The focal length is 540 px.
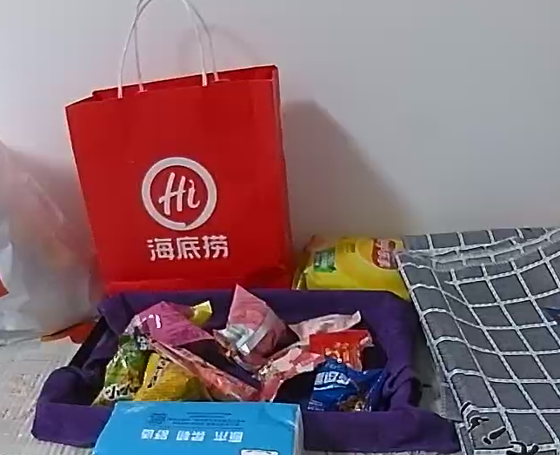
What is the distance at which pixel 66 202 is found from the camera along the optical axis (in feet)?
2.352

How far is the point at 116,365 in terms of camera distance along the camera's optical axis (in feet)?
1.565

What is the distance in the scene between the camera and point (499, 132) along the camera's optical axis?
25.91 inches

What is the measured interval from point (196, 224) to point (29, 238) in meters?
0.198

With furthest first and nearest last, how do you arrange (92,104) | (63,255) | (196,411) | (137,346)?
(63,255) → (92,104) → (137,346) → (196,411)

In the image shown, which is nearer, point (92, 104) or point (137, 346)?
point (137, 346)

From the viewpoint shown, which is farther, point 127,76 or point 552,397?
point 127,76

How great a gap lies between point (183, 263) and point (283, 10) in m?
0.327

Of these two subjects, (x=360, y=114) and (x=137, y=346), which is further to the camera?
(x=360, y=114)

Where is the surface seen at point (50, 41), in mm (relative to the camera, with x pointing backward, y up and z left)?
(-638, 262, 298)

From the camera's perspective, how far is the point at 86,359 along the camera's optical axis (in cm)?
53.8

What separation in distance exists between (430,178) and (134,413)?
1.566ft

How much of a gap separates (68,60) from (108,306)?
1.082 ft

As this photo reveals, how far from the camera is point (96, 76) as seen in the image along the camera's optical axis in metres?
0.656

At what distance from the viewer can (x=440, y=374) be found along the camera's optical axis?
45.1cm

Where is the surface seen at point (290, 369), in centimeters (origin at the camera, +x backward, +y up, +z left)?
(-46.4, -12.5, -0.9)

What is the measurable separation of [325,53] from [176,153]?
223 mm

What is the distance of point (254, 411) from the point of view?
38.5 centimetres

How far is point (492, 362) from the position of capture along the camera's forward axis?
456 mm

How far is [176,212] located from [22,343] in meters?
0.263

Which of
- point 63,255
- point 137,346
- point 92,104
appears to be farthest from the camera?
point 63,255

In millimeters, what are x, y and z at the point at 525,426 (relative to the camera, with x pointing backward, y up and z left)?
(-374, -152, -197)

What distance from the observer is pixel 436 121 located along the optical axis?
0.661 m
